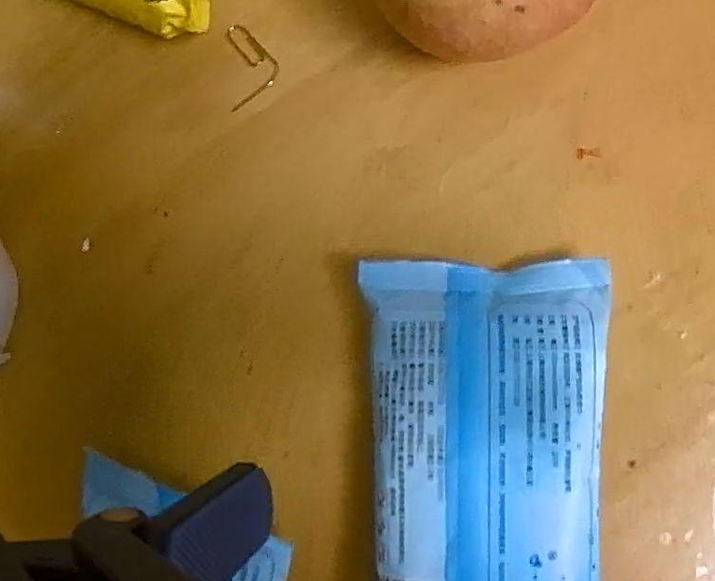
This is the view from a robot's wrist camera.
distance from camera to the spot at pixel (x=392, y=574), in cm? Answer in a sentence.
In camera coordinates, the spot at pixel (x=392, y=574) has a depth of 18.7 centimetres.

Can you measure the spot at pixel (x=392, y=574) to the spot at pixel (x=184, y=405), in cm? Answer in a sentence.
The segment joining the spot at pixel (x=392, y=574) and the spot at pixel (x=184, y=405) has a length of 8.8 centimetres.

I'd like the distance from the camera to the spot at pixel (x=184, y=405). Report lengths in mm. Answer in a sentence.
Seen from the camera, the spot at pixel (x=184, y=405) lies at a depth of 225 millimetres.

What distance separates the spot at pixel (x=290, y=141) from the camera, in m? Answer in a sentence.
The spot at pixel (x=290, y=141) sits 0.229 metres from the camera.

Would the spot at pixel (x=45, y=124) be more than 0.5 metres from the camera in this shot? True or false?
False

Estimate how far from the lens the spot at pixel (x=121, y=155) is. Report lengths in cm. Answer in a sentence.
From where the picture was taken, the spot at pixel (x=121, y=155) is about 24.1 centimetres away.

